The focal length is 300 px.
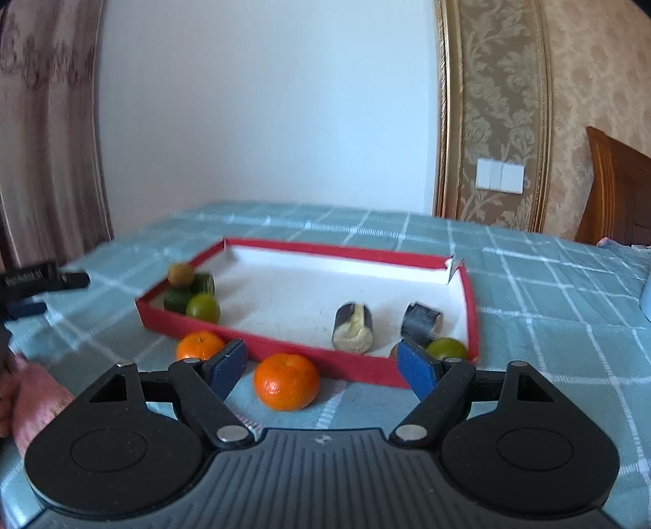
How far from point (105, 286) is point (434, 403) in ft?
1.477

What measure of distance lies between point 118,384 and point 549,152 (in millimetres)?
1114

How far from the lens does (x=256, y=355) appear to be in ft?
0.771

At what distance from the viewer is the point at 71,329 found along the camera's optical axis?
0.264 metres

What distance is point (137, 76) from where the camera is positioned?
791mm

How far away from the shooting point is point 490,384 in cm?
8.1

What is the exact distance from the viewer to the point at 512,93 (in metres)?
0.676

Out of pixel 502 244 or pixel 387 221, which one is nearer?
pixel 502 244

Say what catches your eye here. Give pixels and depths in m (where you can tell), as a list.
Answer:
- green fruit (202, 307): 0.266 m
- red tray (286, 346): 0.219 m
- brown fruit (181, 274): 0.289 m
- wooden headboard (619, 191)

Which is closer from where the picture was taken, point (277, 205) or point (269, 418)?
point (269, 418)

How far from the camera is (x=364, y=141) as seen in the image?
867 mm

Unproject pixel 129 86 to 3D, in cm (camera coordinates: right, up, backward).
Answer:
(-71.4, 68.6, -80.4)

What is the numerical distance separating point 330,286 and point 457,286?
149mm

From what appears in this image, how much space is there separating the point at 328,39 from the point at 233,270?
80.1 cm

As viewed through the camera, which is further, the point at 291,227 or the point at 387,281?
the point at 291,227

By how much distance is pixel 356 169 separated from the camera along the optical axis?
90.3 cm

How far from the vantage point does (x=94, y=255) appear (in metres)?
0.472

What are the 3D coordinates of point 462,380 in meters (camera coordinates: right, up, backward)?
(0.040, -0.031, -0.077)
